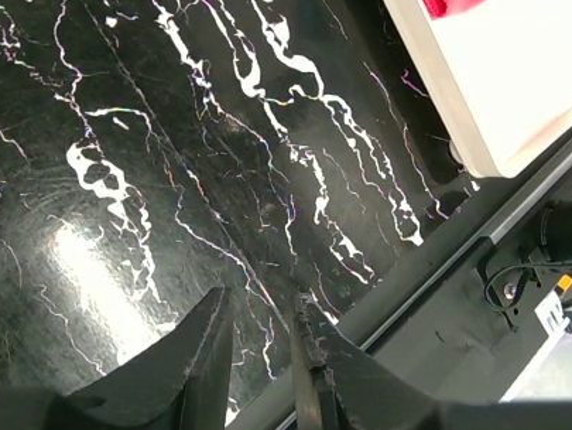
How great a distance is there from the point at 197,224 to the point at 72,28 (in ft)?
0.468

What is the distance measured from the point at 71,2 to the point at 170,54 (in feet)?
0.220

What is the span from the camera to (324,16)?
43.0 cm

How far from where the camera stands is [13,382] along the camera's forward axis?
30.0 centimetres

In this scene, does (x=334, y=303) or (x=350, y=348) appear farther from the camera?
(x=334, y=303)

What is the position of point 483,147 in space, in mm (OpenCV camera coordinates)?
(154, -52, 436)

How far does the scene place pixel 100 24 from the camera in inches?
13.51

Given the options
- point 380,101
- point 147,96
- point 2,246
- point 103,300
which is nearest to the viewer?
point 2,246

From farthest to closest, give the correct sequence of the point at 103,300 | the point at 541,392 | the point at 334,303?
the point at 541,392
the point at 334,303
the point at 103,300

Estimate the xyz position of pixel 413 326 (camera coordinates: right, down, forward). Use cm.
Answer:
(10.2, 8.9, 44.4)

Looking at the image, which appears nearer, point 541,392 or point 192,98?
point 192,98

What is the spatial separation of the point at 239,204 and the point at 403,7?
198 mm

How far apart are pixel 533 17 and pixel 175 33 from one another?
34.5cm

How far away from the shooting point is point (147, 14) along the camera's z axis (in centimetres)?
35.9

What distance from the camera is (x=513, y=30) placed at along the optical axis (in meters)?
0.503

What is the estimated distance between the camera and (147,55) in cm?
35.7

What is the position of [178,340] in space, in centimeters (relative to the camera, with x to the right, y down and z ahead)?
(-1.9, 2.3, 9.8)

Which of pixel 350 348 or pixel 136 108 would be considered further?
pixel 136 108

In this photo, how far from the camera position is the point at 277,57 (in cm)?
40.5

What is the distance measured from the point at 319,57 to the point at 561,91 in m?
0.256

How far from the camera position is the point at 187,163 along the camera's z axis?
0.363m

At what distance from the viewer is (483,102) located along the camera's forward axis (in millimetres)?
470

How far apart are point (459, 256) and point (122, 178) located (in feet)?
0.967
